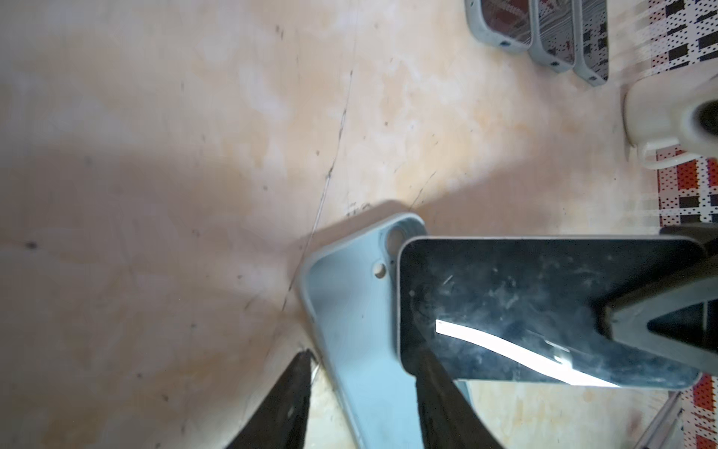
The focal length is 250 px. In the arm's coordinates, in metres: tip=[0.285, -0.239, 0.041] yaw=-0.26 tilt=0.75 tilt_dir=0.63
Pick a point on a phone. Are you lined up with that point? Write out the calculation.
Phone: pixel (499, 24)
Going straight down, the gripper lands at: (328, 340)
Error right in the image ≈ 0.128 m
Error up in the image ≈ 0.197 m
Image right, in the arm's axes = (cos(yaw), sin(yaw)) = (cos(-0.26), sin(-0.26)) = (0.966, -0.257)
Image up, in the arm's axes = (-sin(yaw), cos(yaw)) = (0.257, 0.966)
Move = error right × image right + error up × image up = 0.128 × (0.966, -0.257) + 0.197 × (0.257, 0.966) = (0.174, 0.157) m
Goal = tip + move = (0.285, -0.239) + (0.174, 0.157) = (0.459, -0.082) m
Length of the move = √(0.174² + 0.157²) = 0.234 m
Lined up (within 0.02 m)? 0.234 ≥ 0.02, so no
